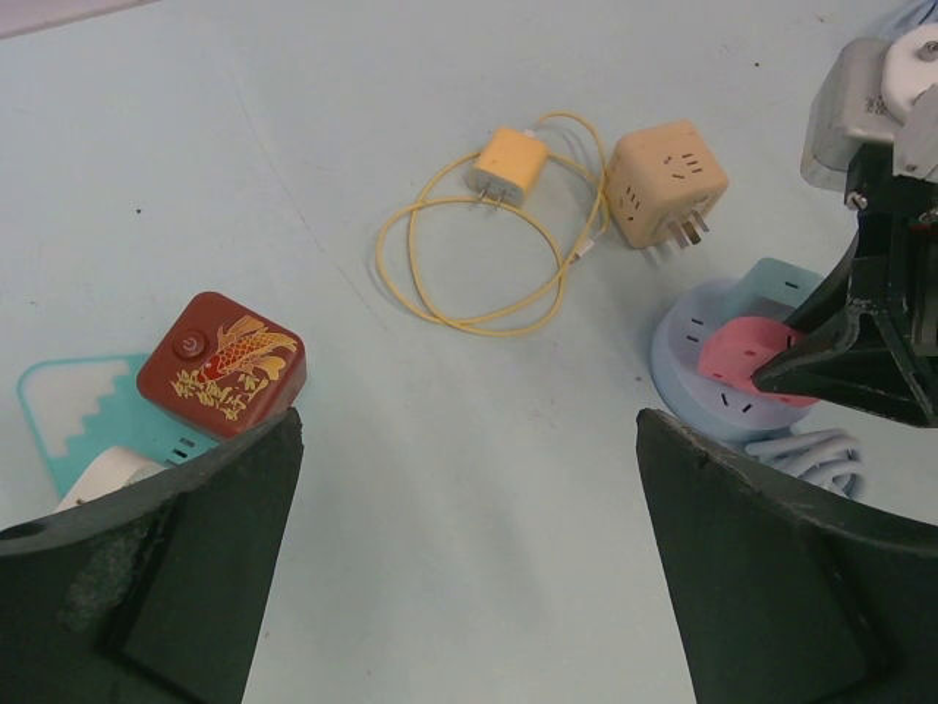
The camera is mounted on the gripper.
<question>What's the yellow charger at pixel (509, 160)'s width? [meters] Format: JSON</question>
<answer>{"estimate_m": 0.042}</answer>
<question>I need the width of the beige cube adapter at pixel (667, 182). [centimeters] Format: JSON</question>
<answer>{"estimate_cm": 7.7}</answer>
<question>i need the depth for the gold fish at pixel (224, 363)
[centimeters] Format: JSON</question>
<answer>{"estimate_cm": 25.3}</answer>
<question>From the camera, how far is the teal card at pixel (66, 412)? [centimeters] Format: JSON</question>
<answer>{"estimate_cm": 32.8}</answer>
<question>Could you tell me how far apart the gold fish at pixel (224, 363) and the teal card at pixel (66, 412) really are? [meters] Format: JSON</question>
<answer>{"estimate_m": 0.149}</answer>
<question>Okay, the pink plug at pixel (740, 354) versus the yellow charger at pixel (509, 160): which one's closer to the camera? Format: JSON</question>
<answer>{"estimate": "pink plug"}</answer>
